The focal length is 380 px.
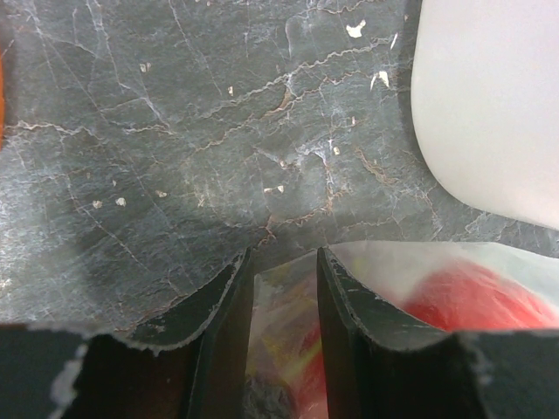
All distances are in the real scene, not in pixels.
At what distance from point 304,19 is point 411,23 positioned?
0.059m

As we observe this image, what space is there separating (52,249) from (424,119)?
0.152 meters

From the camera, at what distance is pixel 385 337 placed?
69mm

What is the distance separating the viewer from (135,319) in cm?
13.6

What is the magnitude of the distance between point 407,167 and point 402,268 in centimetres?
5.3

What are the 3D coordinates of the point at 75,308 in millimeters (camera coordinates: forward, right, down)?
(126, -67, 33)

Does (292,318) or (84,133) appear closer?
(84,133)

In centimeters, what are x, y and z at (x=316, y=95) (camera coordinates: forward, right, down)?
(15.7, 1.6, -4.7)

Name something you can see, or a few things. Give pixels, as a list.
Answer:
- red fruit (472, 301)

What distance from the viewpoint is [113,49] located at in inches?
4.73

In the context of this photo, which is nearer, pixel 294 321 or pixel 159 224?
pixel 159 224

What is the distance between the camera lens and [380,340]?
2.55 inches

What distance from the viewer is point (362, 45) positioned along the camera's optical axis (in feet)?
0.538

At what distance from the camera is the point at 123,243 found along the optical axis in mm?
130

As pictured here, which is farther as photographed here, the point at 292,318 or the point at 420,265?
the point at 420,265

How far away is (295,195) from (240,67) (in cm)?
5.4

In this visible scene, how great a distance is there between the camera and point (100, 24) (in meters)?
0.117

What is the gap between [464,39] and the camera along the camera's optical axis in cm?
14.2
